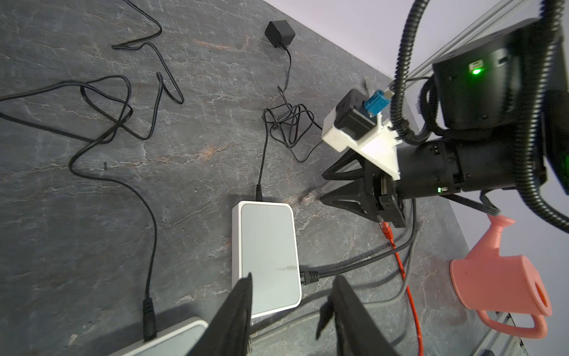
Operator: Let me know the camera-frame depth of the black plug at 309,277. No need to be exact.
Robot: 24cm.
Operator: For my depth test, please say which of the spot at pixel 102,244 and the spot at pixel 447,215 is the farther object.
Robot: The spot at pixel 447,215.
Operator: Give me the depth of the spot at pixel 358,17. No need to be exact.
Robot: 53cm.
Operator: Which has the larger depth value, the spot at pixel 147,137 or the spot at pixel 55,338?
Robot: The spot at pixel 147,137.
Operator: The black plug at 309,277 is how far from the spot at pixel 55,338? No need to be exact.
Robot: 21cm.
